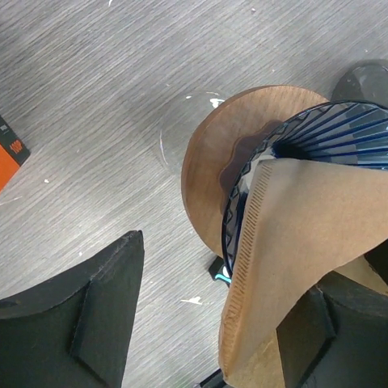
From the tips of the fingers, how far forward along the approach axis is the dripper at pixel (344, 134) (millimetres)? 24
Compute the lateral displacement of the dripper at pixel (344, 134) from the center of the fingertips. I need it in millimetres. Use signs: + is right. 55
